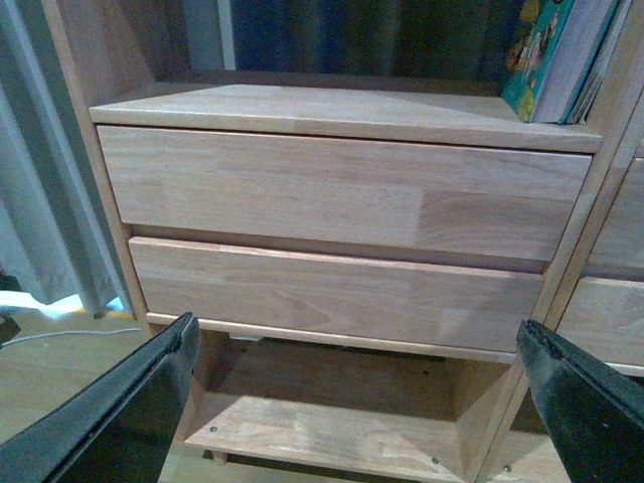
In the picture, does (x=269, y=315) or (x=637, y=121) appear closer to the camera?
(x=637, y=121)

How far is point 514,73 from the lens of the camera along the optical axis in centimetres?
49.6

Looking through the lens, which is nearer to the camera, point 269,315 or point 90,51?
point 90,51

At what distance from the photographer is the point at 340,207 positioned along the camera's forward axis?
46.6cm

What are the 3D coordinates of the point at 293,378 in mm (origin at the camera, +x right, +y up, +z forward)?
(-66, -310, 937)

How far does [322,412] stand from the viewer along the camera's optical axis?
2.822ft

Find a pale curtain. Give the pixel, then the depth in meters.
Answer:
(41, 201), 1.001 meters

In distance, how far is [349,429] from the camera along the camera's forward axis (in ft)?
2.710

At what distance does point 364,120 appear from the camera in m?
0.423

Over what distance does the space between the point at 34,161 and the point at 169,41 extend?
56.8cm

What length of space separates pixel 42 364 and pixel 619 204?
1.311m

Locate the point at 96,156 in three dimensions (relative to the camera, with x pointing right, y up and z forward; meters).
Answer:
(-0.271, 0.108, 0.478)

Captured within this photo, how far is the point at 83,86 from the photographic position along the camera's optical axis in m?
0.445

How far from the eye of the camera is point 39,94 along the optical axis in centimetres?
86.8

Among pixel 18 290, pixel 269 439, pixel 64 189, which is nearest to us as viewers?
pixel 269 439

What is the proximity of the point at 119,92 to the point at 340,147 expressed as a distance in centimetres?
30.4

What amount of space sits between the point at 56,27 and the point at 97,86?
0.219 ft

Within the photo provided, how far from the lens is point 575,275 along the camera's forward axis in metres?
0.476
